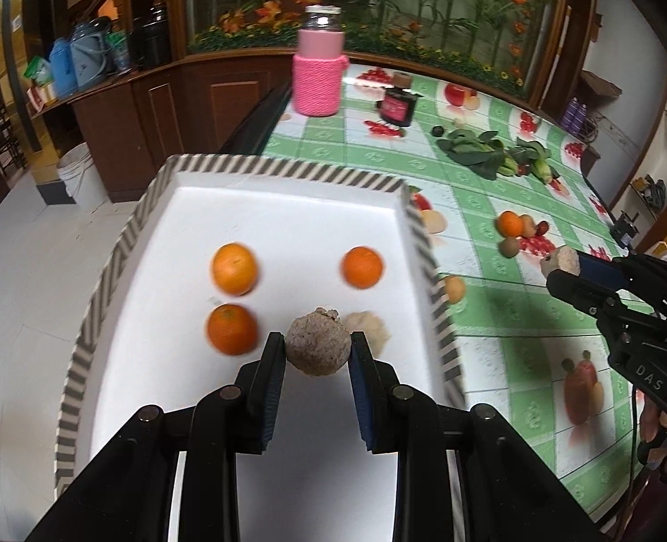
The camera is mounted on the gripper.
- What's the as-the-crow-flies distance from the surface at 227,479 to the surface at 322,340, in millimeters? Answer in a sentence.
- The vector from the surface at 227,479 to the surface at 322,340 has a length of 70 millimeters.
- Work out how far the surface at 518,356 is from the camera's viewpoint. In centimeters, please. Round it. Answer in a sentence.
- From the viewpoint of this photo, the surface at 518,356 is 19 centimeters away.
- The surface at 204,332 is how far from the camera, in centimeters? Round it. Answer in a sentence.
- The surface at 204,332 appears at a camera distance of 16 centimeters.
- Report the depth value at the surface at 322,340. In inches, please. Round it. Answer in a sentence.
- The z-distance from the camera to the surface at 322,340 is 4 inches.
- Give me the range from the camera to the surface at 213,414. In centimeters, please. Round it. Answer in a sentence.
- The camera sees the surface at 213,414 at a depth of 6 centimeters.
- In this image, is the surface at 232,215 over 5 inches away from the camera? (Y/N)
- Y
